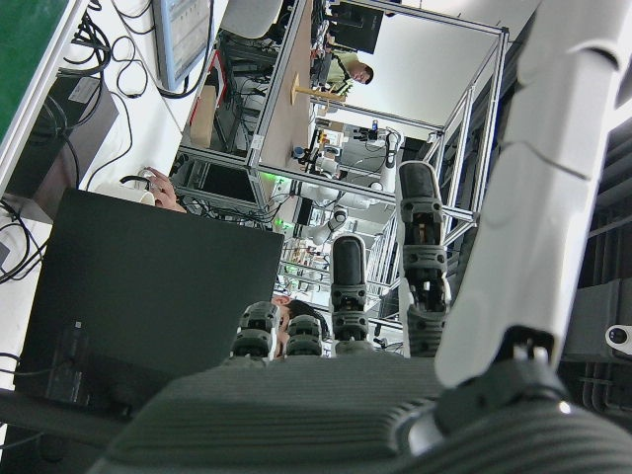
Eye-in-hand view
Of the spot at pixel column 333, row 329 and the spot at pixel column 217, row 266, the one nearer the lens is the spot at pixel column 333, row 329.
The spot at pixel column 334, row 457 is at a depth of 3 inches.
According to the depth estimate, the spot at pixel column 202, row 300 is 24 inches from the camera.
